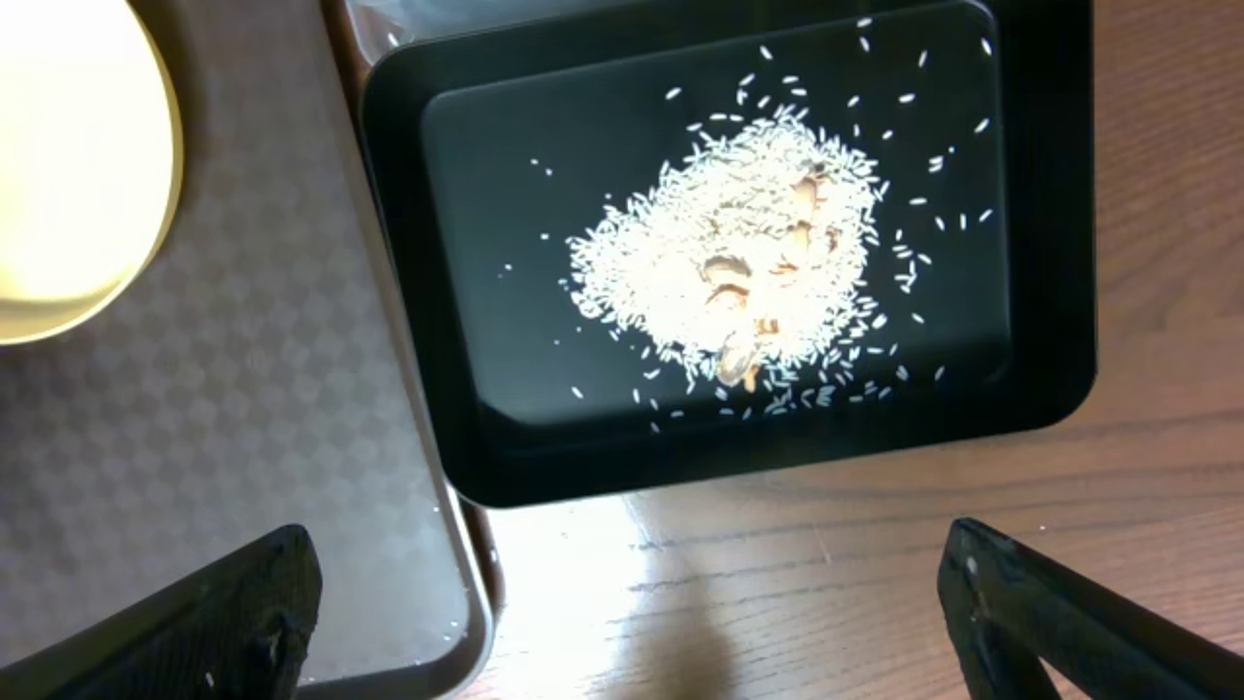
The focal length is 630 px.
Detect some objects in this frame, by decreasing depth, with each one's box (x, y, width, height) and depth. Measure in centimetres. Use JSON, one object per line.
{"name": "gray baking tray", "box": [0, 0, 492, 698], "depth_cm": 29.9}
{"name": "white rice pile", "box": [568, 107, 311, 270], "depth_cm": 28.4}
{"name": "black rectangular tray", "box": [360, 0, 736, 508], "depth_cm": 27.6}

